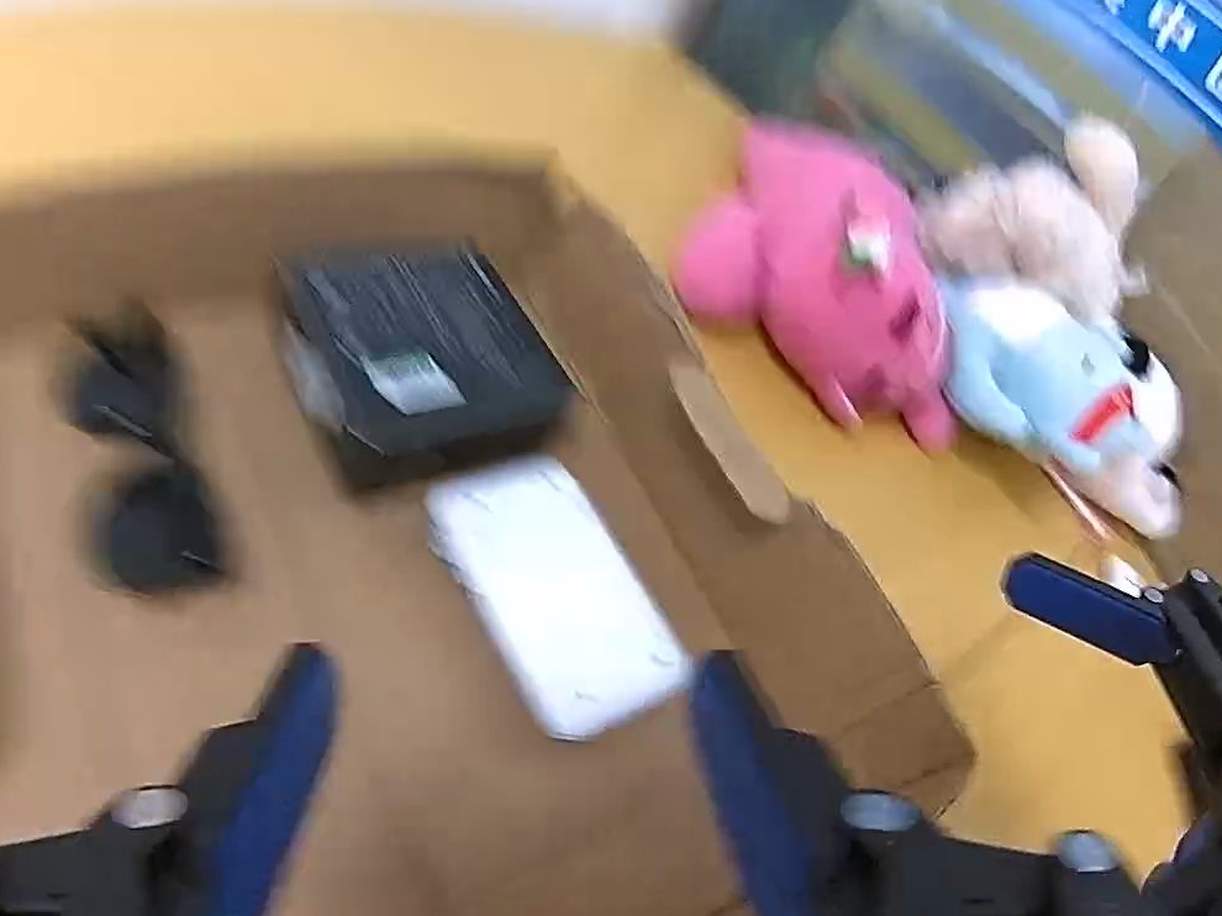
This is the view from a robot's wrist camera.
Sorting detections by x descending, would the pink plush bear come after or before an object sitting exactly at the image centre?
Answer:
before
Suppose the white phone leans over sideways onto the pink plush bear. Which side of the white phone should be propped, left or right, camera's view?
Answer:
right
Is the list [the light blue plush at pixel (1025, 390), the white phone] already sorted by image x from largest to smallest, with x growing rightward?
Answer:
yes
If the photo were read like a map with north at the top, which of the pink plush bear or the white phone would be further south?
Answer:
the white phone
